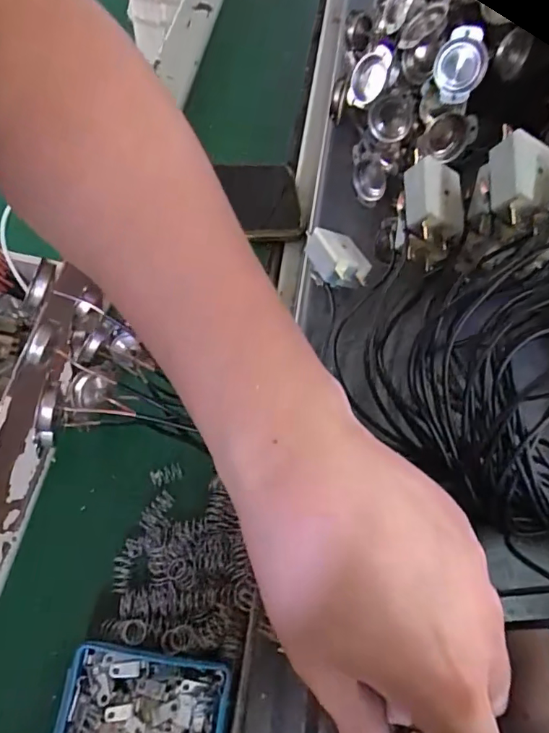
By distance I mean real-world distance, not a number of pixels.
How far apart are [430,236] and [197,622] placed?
232mm

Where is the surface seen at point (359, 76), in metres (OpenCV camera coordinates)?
(0.059, -0.202, 0.348)

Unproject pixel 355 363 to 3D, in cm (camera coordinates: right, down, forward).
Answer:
(5.2, -0.2, 31.7)

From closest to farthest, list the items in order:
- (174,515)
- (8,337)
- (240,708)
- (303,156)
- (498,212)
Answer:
(240,708), (498,212), (174,515), (303,156), (8,337)

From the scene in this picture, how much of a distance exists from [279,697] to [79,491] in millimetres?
148

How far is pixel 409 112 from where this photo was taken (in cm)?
33.5

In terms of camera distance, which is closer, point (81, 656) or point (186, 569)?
point (81, 656)

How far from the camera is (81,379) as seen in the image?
10.74 inches

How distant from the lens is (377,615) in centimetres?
14.6

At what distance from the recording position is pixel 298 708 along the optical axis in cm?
21.8

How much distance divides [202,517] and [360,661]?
0.460 ft

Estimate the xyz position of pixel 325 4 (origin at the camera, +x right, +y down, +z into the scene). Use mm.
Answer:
(67, -478, 660)

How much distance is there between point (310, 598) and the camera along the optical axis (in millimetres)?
152

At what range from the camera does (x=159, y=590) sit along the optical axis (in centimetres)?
25.1

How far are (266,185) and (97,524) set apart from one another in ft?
0.924

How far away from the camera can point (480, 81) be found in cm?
29.9

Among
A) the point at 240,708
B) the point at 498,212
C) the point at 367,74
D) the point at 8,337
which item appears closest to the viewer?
the point at 240,708

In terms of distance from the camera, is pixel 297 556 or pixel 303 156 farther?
pixel 303 156

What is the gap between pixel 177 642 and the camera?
233 mm

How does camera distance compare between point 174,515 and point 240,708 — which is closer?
point 240,708

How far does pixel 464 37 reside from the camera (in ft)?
0.981

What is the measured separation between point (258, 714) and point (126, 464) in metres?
0.144
